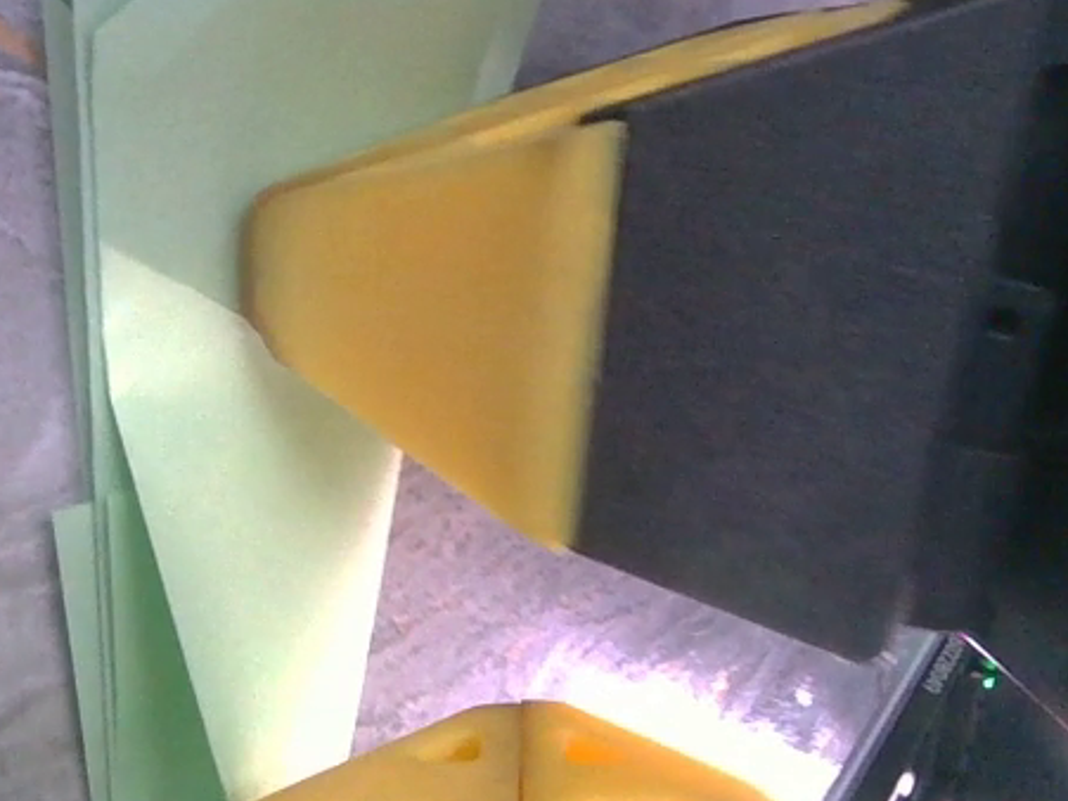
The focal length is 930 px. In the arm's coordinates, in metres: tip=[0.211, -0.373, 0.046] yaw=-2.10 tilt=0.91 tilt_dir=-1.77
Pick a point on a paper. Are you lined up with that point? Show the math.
Paper: at (297, 1)
Spot straight below the gripper: (317, 665)
Offset right in the picture ≈ -0.002 m
Offset up in the picture ≈ 0.075 m
Picture right, in the arm's axes = (cos(yaw), sin(yaw)) = (cos(-2.10), sin(-2.10)) = (-0.505, -0.863)
Picture up, in the arm's axes = (-sin(yaw), cos(yaw)) = (0.863, -0.505)
Move = offset right × picture right + offset up × picture up = -0.002 × (-0.505, -0.863) + 0.075 × (0.863, -0.505) = (0.066, -0.036) m
Target = tip + move = (0.211, -0.373) + (0.066, -0.036) = (0.277, -0.409) m
Length of the move = √(0.066² + (-0.036)²) = 0.075 m
Lined up (within 0.02 m)? 0.075 ≥ 0.02, so no
